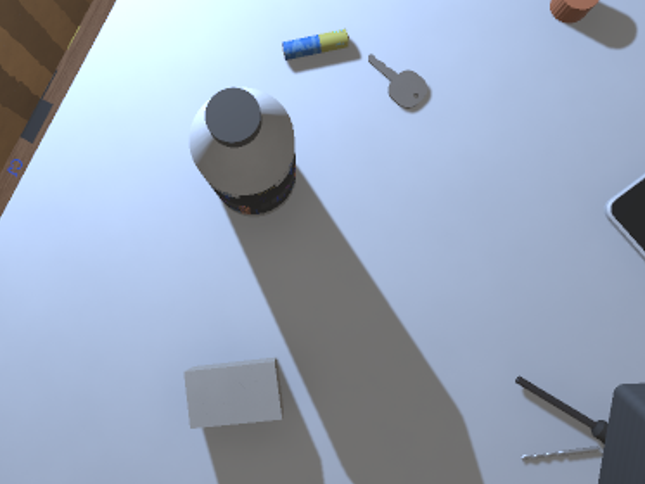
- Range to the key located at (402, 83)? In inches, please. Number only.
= 21.9
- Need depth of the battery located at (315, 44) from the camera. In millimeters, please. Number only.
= 547
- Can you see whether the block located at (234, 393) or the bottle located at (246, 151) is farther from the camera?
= block
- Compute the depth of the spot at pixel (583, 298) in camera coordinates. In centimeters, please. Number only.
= 55.0
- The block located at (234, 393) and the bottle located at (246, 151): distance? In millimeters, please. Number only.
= 183
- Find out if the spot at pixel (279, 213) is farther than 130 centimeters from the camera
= No
